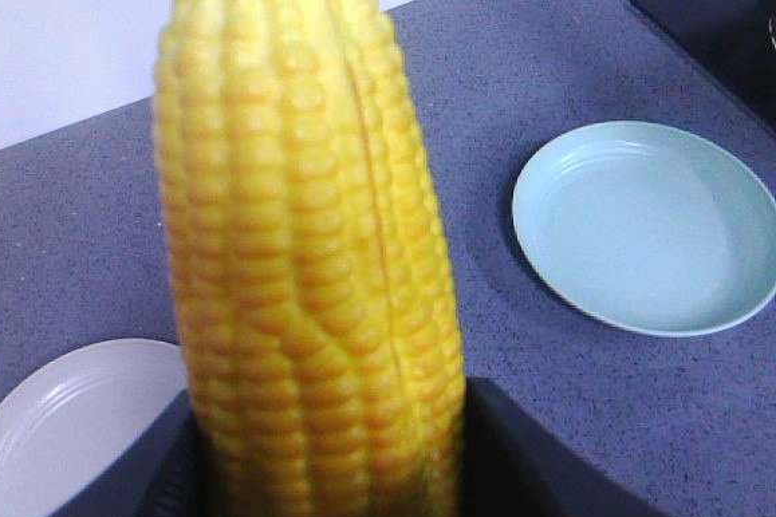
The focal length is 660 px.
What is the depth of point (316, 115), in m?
0.085
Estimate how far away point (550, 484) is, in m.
0.081
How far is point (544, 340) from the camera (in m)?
0.465
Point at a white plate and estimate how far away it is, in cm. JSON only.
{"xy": [643, 221], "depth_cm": 50.7}
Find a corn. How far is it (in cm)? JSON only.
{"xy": [312, 285], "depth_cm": 8.7}
